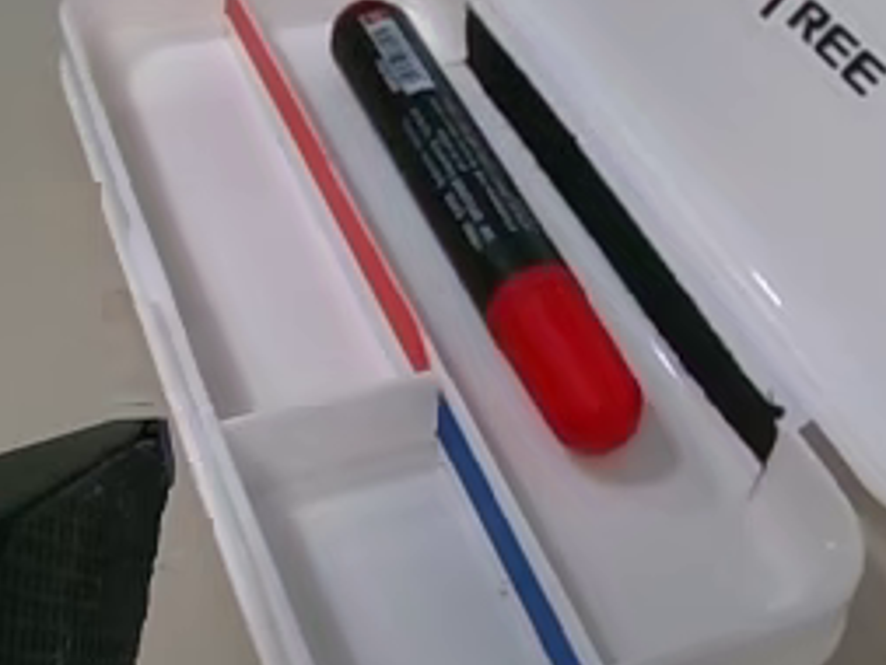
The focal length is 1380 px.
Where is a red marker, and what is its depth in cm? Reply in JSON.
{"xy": [544, 330], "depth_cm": 22.7}
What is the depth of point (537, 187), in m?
0.27
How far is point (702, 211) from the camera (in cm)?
25.5
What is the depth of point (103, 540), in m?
0.09
